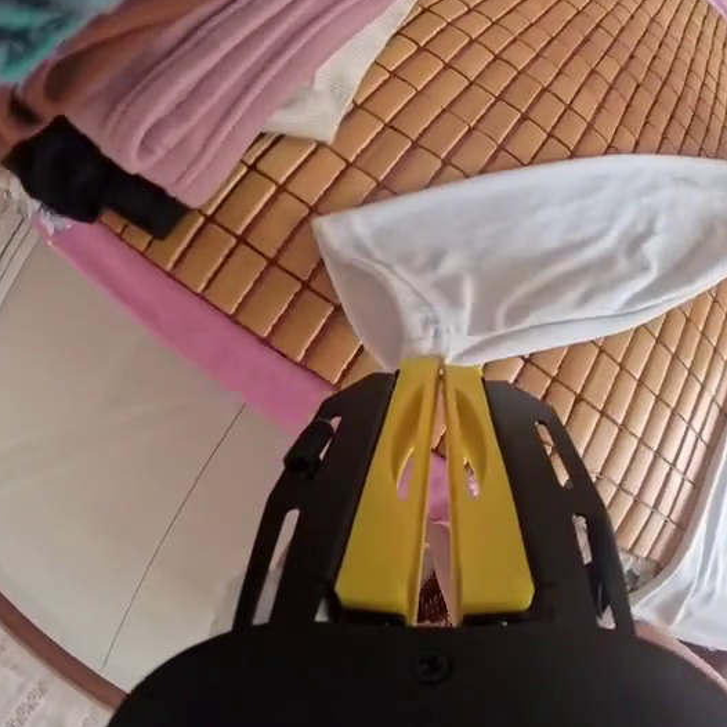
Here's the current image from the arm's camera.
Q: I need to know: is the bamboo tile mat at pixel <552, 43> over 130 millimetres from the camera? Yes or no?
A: yes
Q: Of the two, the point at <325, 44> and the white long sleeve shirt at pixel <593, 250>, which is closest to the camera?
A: It looks like the point at <325, 44> is nearer.
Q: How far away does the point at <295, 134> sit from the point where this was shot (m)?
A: Roughly 0.213 metres from the viewpoint.
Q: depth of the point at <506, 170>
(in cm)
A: The depth is 23.9 centimetres.
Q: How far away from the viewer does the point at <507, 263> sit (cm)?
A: I'd say 23.9 centimetres.
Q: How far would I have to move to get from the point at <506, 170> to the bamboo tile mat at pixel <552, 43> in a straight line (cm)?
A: Around 16.8 centimetres.
